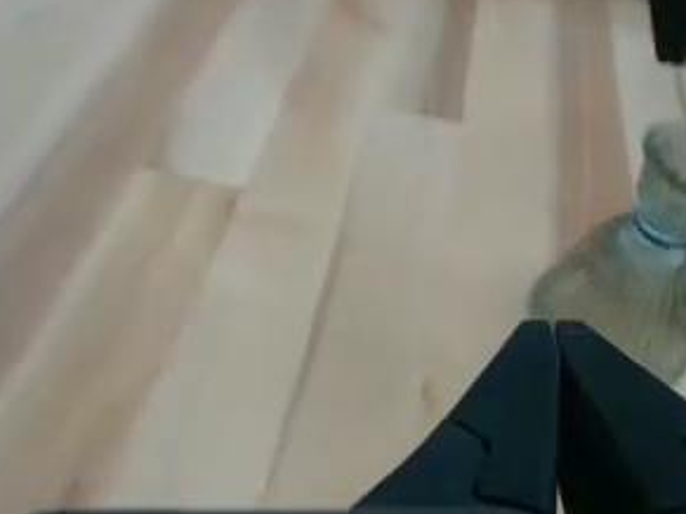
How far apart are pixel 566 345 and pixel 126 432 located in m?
0.20

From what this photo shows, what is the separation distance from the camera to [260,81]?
1.321 ft

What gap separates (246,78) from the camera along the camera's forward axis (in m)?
0.40

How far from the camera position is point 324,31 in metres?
0.44

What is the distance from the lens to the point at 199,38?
424 mm

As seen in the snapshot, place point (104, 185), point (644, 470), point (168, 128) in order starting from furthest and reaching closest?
point (168, 128), point (104, 185), point (644, 470)

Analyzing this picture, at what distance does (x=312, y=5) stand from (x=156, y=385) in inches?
10.62

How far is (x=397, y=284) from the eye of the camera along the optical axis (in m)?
0.32

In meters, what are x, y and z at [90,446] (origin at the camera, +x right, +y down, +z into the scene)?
(-0.077, 0.059, 0.259)

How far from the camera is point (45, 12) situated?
0.42 metres

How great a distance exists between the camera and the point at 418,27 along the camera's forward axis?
460 mm

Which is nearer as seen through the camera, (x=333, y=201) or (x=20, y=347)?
(x=20, y=347)

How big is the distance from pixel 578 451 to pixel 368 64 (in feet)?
1.20

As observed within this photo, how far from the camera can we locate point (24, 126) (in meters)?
0.36

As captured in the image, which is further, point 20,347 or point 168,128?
point 168,128

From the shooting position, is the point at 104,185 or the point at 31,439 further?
the point at 104,185

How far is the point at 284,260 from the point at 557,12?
0.29 m

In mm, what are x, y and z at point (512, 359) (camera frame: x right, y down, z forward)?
(20, 12, 89)

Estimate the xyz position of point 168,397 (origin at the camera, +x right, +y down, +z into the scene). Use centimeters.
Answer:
(-5.6, 4.7, 27.2)

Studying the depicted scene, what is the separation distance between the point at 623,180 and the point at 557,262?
0.285ft

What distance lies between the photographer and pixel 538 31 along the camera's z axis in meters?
0.47

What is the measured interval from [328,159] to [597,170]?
13.8cm

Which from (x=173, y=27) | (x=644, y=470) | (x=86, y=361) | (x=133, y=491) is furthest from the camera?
(x=173, y=27)
